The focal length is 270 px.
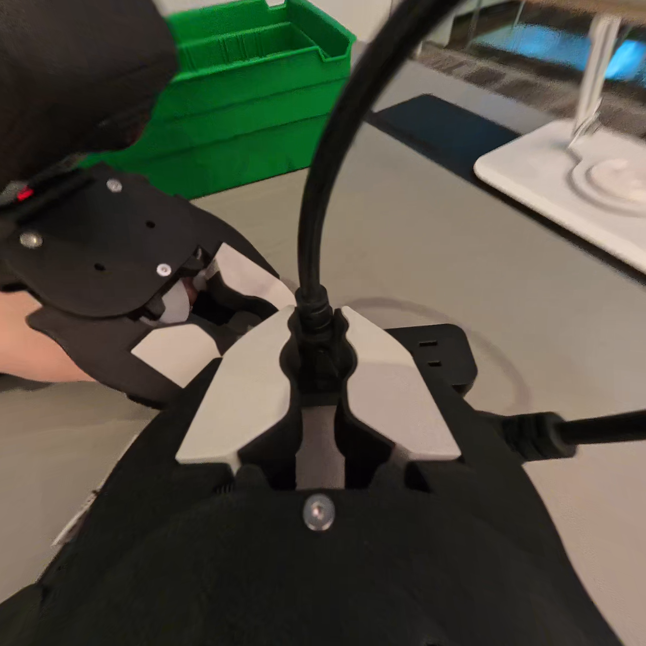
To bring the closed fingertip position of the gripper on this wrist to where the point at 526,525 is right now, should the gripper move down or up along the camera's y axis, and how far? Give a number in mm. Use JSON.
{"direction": "down", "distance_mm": 45}

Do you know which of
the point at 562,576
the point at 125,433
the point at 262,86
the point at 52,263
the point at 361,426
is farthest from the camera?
the point at 262,86

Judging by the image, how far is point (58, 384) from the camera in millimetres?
199

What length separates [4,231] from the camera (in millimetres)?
95

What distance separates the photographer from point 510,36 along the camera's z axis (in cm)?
249.0

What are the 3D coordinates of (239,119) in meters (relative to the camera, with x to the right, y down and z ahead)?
(-0.077, -0.188, 0.250)

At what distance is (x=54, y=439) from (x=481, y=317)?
0.306 m

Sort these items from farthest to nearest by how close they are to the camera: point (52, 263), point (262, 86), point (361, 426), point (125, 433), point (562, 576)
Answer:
point (262, 86), point (125, 433), point (52, 263), point (361, 426), point (562, 576)

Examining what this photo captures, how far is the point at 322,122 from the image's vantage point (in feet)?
0.915

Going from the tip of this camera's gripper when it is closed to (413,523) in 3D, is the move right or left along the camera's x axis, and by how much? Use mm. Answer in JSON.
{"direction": "right", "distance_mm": 17}

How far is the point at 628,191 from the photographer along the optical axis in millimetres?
240

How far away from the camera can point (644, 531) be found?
0.432 feet

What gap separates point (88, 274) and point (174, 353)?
0.045 metres

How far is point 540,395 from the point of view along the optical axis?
169mm

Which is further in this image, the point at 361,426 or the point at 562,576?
the point at 361,426

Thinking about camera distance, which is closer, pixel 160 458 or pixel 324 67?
pixel 160 458

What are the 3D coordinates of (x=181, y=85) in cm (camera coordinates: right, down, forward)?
(-11.2, -18.9, 21.6)

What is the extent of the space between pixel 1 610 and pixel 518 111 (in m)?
0.596

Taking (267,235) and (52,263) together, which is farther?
(267,235)

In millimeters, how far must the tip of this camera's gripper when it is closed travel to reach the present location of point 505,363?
132

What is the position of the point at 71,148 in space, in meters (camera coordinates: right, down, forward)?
(-0.060, -0.042, 0.065)

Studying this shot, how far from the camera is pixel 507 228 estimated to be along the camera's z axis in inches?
9.61

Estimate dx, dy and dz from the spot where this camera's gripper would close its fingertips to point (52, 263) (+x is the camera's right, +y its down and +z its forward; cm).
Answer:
(-10.0, -1.6, -4.4)

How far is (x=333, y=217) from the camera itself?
27.0cm

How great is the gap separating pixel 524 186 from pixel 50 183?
13.78 inches

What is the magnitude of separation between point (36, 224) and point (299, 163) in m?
0.265

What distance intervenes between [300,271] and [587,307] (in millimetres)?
221
